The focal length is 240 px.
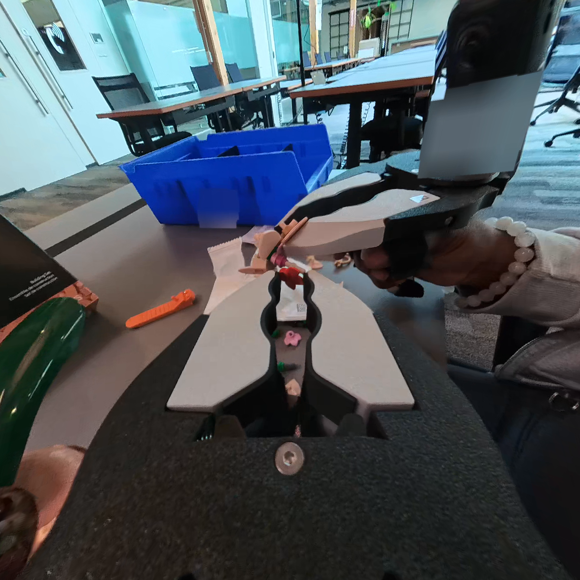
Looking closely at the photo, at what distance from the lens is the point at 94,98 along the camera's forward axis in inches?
153.79

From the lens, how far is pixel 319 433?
0.163 meters

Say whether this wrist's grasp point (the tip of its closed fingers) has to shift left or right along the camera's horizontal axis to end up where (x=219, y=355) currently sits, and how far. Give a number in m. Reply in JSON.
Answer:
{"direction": "left", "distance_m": 0.023}

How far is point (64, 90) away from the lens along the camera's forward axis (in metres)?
3.569

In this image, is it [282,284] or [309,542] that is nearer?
[309,542]

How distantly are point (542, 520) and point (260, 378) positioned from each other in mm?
258

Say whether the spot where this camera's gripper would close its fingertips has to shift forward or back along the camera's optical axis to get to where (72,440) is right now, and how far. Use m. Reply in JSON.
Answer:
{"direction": "forward", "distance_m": 0.035}

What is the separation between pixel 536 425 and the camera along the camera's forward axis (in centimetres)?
23.0

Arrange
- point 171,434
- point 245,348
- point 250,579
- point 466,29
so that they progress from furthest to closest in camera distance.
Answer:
point 466,29, point 245,348, point 171,434, point 250,579

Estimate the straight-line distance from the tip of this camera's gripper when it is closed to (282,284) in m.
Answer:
0.105

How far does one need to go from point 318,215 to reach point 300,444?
0.129 m

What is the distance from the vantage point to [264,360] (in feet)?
0.249

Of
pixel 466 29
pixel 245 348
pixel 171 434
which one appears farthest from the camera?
pixel 466 29

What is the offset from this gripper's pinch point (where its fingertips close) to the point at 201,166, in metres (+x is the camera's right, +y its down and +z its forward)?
(-0.121, -0.160, 0.189)

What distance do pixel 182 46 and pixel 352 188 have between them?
656.2 centimetres

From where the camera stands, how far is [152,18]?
3993 millimetres

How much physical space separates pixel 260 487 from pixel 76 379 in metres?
0.257

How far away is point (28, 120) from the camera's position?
3296mm

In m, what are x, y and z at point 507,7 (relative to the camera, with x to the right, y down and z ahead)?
(0.101, -0.131, 0.113)

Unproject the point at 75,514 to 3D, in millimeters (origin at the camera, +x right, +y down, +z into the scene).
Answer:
(-41, 42, 46)

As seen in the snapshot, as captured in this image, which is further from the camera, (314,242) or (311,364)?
(314,242)

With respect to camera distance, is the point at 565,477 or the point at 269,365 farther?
the point at 565,477

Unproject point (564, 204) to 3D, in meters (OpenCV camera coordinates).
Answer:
(1.769, -0.549, 1.566)

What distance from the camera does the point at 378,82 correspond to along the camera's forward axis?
4.070 feet

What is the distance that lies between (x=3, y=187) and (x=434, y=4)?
766.7cm

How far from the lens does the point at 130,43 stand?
13.197ft

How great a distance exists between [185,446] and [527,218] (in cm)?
214.4
